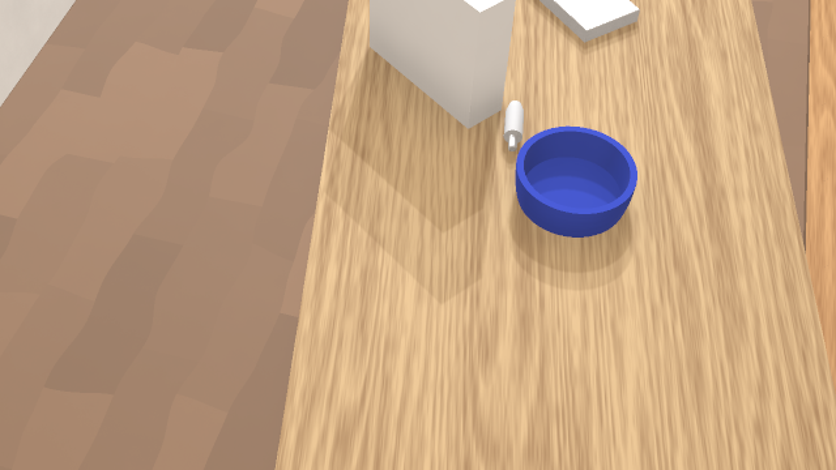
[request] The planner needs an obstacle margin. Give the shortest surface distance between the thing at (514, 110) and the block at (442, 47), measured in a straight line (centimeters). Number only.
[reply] 0.4
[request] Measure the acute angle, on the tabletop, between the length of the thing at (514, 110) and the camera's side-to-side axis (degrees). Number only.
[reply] 84
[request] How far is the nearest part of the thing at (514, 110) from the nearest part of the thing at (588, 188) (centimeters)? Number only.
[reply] 1.1
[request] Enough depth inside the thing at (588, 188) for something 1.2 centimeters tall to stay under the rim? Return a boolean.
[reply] true
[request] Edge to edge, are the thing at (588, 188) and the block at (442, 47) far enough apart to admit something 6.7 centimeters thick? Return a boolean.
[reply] false
